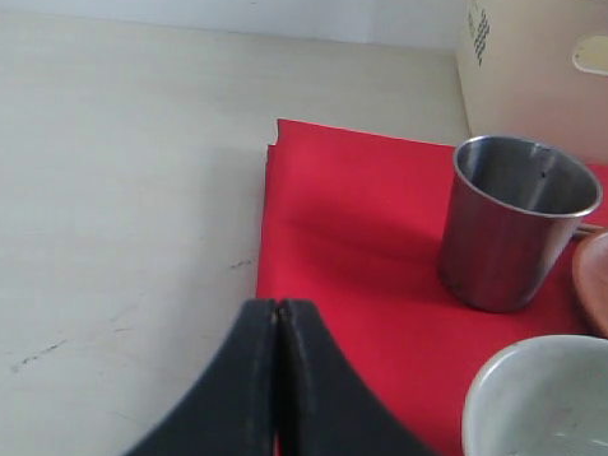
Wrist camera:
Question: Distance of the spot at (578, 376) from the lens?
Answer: 29.3cm

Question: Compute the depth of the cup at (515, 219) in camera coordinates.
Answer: 32.1cm

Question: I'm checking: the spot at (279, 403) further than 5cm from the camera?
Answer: yes

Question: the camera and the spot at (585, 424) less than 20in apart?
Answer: yes

